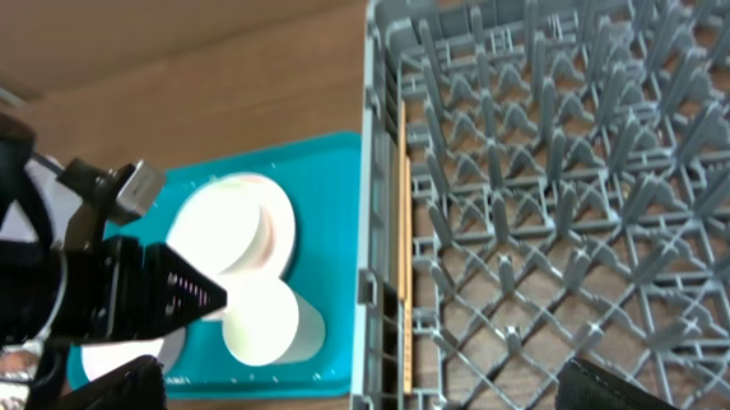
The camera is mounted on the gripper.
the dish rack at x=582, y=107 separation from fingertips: 429 millimetres
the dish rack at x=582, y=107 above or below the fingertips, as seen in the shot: above
